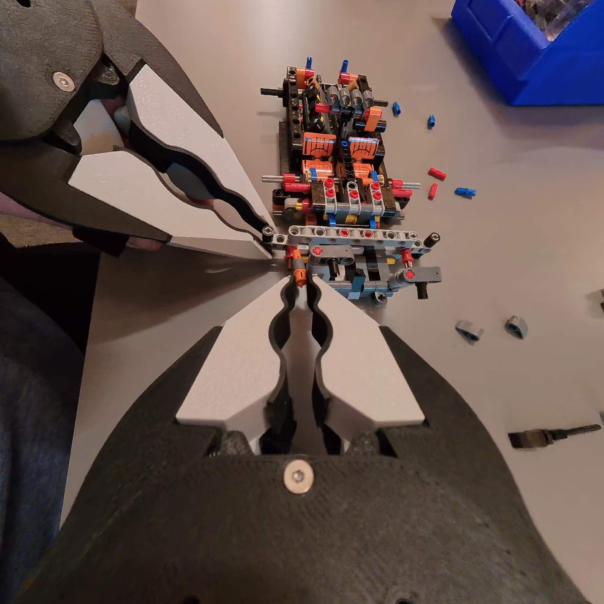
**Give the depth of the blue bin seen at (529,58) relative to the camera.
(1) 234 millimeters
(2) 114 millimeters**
1

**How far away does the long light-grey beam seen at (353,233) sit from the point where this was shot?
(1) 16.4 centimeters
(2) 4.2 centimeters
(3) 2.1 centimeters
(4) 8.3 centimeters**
1

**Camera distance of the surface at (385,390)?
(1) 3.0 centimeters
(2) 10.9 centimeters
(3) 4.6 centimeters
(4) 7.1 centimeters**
4

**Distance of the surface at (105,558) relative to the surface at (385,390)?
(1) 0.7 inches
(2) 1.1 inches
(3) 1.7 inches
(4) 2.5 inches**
4

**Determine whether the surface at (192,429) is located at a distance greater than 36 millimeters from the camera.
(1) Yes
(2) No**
1

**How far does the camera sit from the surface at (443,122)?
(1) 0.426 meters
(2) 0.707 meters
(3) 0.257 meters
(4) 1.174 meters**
3

